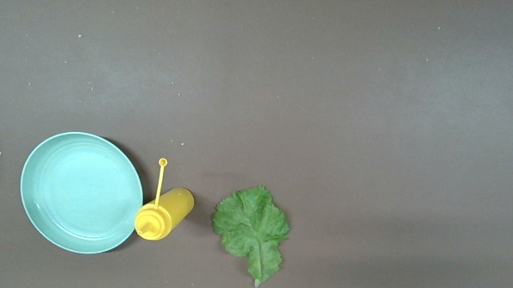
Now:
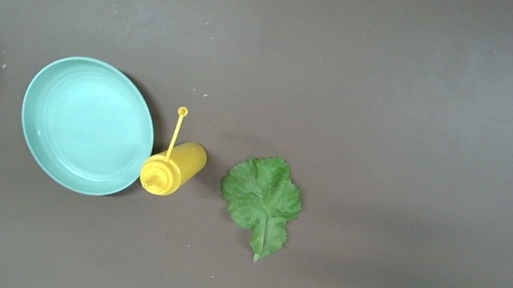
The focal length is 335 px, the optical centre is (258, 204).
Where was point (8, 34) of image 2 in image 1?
[0, 125]
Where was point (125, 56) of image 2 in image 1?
[106, 124]
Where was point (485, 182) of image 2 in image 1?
[450, 171]
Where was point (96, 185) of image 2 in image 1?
[98, 244]
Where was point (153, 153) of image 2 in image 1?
[143, 203]
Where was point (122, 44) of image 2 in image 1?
[102, 114]
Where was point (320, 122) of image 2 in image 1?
[289, 147]
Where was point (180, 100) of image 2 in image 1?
[161, 153]
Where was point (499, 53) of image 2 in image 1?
[430, 60]
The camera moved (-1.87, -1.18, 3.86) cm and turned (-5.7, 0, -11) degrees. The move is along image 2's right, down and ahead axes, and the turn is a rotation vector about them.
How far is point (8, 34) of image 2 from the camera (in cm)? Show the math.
Same point in image 1: (0, 125)
Lens distortion: small
Without the rotation = (0, 125) rotated by (5.7, 0, 11) degrees = (14, 39)
Parallax in x = 14 - 8 = 6 px, too small to triangulate
Depth ~ 48.2 cm
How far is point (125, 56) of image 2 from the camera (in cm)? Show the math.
Same point in image 1: (106, 124)
Lens distortion: small
Without the rotation = (106, 124) rotated by (5.7, 0, 11) degrees = (123, 59)
Parallax in y = 59 - 56 = 3 px, too small to triangulate
Depth ~ 47.9 cm
